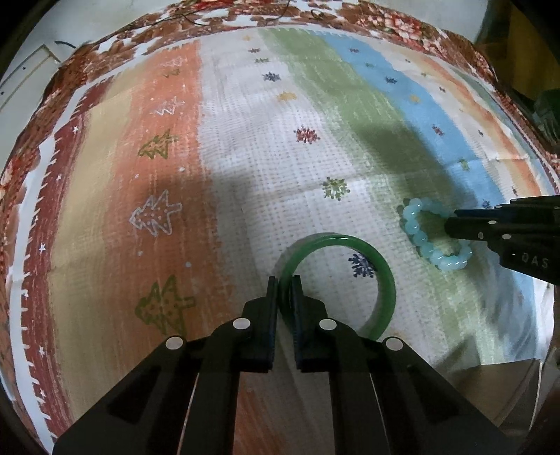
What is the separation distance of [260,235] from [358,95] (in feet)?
0.699

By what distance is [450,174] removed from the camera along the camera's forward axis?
17.7 centimetres

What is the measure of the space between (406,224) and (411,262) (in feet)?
0.098

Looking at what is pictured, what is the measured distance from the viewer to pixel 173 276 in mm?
122

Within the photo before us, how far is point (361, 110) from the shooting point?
0.200 metres

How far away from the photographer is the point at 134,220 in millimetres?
134

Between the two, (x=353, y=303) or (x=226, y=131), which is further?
(x=226, y=131)

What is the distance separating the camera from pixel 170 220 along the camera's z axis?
0.137 metres

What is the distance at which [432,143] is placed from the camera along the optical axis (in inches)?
7.63

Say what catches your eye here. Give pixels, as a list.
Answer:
- green bangle [383, 280]

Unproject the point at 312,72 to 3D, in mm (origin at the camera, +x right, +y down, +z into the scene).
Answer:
(38, -209, 226)

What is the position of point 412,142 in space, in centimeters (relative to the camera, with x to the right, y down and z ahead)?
(14.1, -9.7, 18.9)

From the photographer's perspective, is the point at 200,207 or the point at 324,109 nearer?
the point at 200,207

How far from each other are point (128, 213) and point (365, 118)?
9.48 inches

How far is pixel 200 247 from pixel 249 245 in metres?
0.032

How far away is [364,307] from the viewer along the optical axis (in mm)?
123

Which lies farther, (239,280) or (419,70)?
(419,70)

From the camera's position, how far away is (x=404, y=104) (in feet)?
0.719
